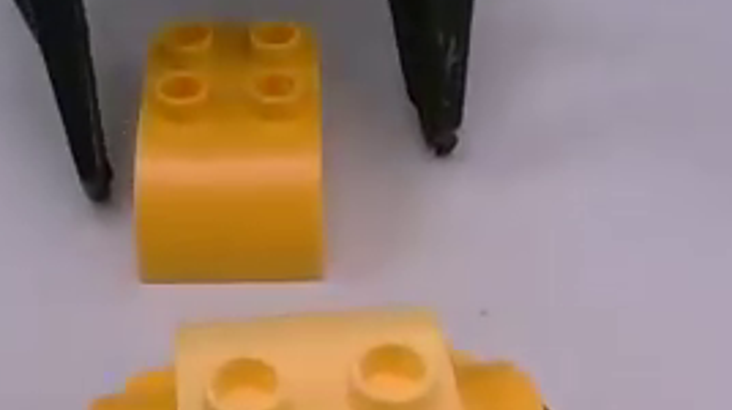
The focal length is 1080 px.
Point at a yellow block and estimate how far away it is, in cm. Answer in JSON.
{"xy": [228, 146], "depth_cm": 18.0}
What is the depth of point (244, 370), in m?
0.12
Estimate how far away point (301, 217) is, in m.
0.18
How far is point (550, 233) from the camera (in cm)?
19.2
